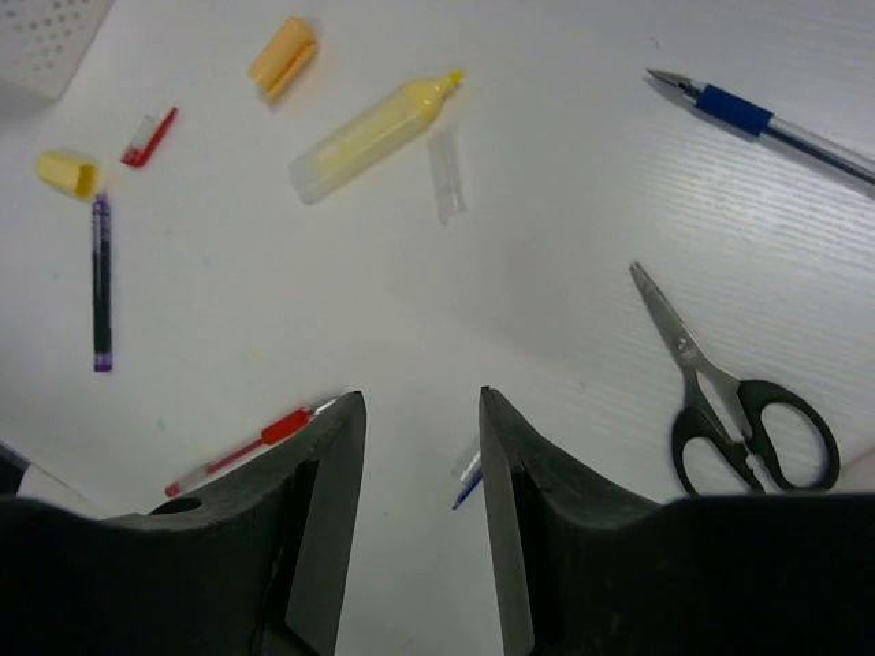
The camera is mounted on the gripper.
<question>For this image, determine the depth of the blue rubber grip at (718, 103). Report lengths in cm.</question>
<answer>Approximately 22.3 cm</answer>
<question>So how far away from us is the scissors at (745, 397) in this picture? Report lengths in cm.</question>
<answer>Approximately 22.2 cm</answer>
<question>distance camera the pale yellowish tube at (399, 116)
Report lengths in cm.</question>
<answer>Approximately 26.8 cm</answer>
